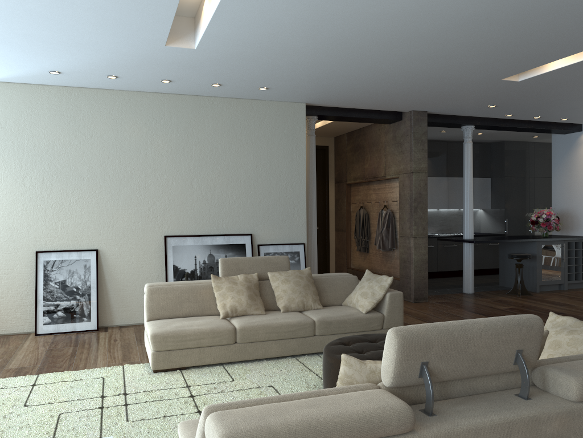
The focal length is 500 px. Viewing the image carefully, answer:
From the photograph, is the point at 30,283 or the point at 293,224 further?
the point at 293,224

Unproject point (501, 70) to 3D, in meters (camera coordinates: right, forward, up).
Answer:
(2.35, 5.66, 1.66)

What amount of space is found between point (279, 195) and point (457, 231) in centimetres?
623

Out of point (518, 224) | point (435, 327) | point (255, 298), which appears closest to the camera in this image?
point (435, 327)

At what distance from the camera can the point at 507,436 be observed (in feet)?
6.66

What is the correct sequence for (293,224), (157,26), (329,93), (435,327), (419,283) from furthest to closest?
(419,283) > (293,224) > (329,93) > (157,26) > (435,327)

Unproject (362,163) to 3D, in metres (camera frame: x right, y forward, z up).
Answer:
(1.32, 9.44, 1.04)

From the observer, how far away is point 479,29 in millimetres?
4389

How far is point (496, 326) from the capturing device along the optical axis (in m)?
2.22

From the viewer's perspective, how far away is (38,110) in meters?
6.09

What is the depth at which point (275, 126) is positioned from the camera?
710cm

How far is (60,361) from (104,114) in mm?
3056

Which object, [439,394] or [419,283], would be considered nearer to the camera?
[439,394]

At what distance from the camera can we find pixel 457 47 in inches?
191

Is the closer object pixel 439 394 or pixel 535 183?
pixel 439 394

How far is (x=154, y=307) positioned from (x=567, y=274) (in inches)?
294

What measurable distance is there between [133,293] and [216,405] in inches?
192

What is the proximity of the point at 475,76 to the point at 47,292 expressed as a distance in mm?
5681

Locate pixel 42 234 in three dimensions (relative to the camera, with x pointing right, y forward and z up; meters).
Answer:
(-3.02, 6.12, -0.18)

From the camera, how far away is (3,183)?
598 cm

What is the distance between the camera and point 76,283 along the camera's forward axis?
6180 mm

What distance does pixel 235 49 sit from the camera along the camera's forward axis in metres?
4.87

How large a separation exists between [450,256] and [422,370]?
9165 mm
